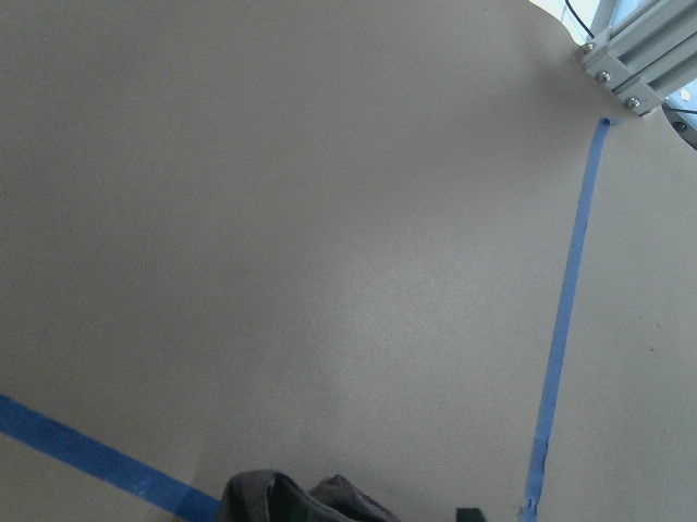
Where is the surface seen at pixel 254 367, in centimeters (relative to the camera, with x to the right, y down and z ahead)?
(-3.9, 4.4, 21.2)

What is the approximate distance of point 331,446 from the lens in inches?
8.46

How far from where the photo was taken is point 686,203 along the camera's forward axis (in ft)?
1.320

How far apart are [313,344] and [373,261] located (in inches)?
2.16

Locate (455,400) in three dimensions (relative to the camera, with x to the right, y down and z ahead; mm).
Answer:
(53, 68, 249)

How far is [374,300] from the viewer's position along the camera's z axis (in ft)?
0.813

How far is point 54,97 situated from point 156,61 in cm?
4.9

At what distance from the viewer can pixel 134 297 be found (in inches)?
7.90

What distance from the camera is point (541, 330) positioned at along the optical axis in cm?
29.0

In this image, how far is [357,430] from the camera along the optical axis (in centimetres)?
22.2

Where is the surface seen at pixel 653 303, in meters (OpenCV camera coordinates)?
(0.208, 0.028, 0.344)

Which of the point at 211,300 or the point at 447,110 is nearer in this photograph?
the point at 211,300

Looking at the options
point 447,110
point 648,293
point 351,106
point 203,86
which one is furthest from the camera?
point 648,293

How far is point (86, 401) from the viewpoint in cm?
18.2

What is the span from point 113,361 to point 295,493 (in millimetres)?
83

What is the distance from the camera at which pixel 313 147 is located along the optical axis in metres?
0.262

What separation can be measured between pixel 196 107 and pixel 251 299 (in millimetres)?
97

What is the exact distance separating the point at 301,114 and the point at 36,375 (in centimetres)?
17.0

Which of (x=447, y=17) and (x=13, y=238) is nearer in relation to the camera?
(x=13, y=238)

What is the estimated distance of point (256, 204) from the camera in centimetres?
23.7

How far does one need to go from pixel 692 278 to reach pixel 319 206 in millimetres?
297

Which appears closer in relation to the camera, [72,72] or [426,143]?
[72,72]

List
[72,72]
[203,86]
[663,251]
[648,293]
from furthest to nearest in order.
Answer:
1. [663,251]
2. [648,293]
3. [203,86]
4. [72,72]
